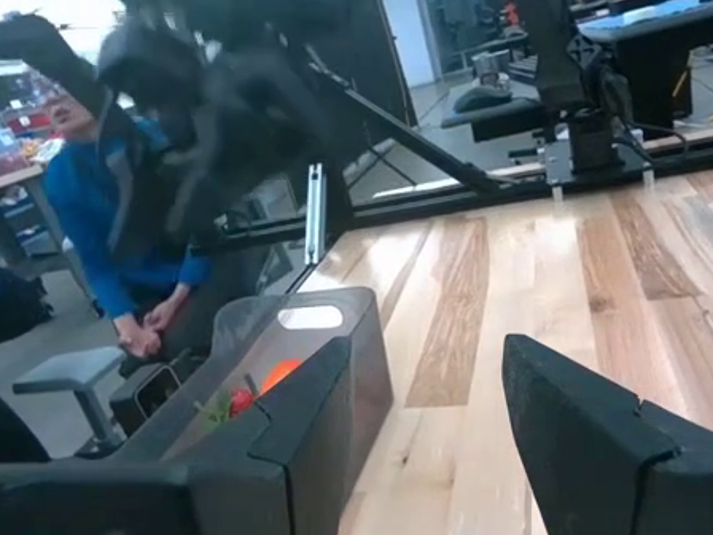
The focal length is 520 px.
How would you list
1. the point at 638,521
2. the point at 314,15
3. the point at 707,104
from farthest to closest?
the point at 707,104, the point at 314,15, the point at 638,521

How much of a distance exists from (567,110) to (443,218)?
0.677ft

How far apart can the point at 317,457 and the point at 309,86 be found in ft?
0.852

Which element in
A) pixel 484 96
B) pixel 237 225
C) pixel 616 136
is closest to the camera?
pixel 616 136

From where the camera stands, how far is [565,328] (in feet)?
1.295

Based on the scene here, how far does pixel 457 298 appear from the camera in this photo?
0.489 m

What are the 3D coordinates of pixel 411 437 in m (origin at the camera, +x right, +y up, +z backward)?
(0.036, -0.111, -0.337)

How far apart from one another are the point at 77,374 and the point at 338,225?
499 millimetres

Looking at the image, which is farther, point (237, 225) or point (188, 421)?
point (237, 225)

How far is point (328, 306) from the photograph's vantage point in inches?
15.25

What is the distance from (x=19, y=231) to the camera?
137.31 inches

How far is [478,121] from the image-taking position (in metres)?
1.011

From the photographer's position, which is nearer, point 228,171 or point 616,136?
point 228,171

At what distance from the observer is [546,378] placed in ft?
0.278

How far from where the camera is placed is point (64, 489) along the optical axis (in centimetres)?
3.6

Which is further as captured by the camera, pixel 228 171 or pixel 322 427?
pixel 228 171

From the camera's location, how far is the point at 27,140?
301.2cm

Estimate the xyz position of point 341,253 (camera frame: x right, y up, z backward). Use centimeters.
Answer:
(-1.9, 1.8, -69.2)

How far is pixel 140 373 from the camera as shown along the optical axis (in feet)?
1.338

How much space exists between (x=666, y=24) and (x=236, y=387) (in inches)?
38.40

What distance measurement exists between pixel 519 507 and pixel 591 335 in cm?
16.2

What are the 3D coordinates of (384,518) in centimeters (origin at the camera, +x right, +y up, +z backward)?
(1.6, -13.8, -28.4)

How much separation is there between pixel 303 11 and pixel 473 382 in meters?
0.306
